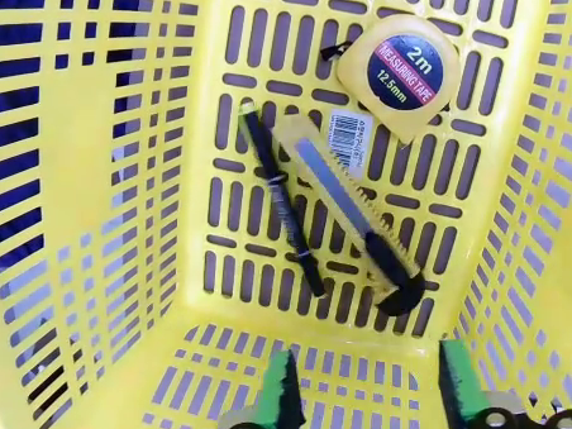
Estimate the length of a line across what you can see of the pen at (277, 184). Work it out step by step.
Physical size ≈ 13.1 cm
Endpoints: (247, 102), (319, 295)
Size in pixels = √((319 - 247)² + (295 - 102)²) = 206 px
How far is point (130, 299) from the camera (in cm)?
24.6
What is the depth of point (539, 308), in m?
0.197
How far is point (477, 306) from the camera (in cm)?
26.8
